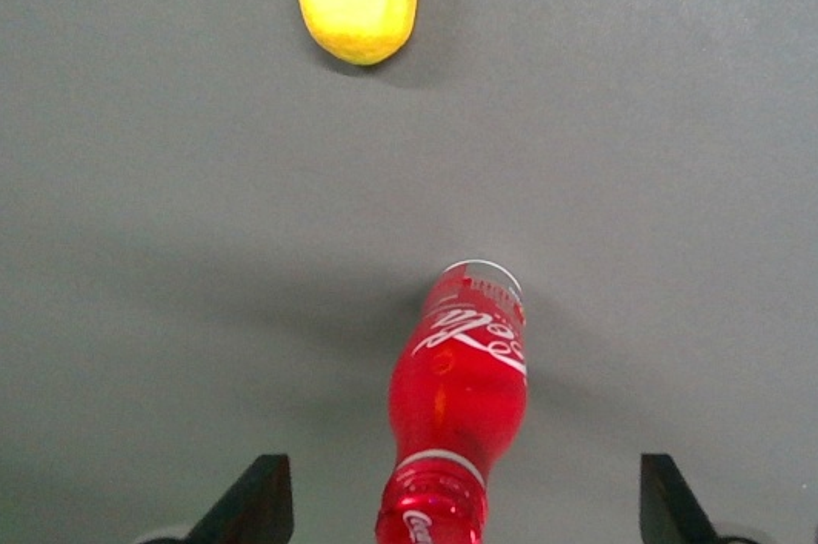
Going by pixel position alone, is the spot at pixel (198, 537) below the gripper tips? yes
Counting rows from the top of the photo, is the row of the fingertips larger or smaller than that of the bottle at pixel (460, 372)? larger
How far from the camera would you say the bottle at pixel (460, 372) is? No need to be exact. 7in
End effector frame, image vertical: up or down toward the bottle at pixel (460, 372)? up
